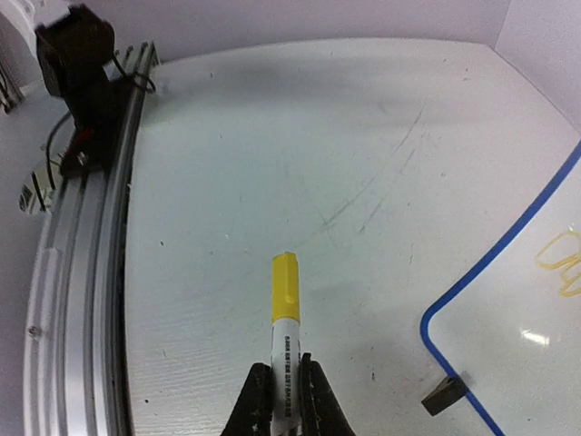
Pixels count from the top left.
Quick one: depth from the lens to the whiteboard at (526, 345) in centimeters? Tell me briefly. Somewhere near 13.8 cm.
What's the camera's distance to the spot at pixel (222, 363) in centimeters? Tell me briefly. Maybe 21.1 cm.
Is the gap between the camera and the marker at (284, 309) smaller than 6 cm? No
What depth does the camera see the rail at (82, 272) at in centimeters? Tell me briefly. 24.2 cm or so.
